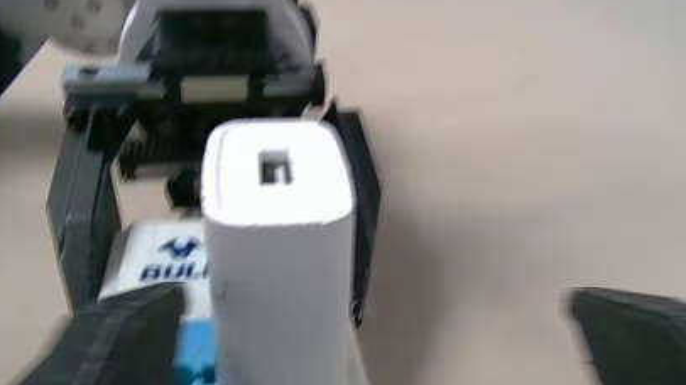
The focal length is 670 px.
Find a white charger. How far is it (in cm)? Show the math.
Position in the image: (277, 193)
Edges: (210, 282), (350, 282)
Span in pixels = 350 − 210 = 140 px
True span ≈ 2.4 cm
Distance = focal length × true span ÷ span in pixels = 670 × 2.4 ÷ 140 = 11.5 cm
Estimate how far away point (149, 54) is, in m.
0.197
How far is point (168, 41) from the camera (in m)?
0.189
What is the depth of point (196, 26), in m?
0.193
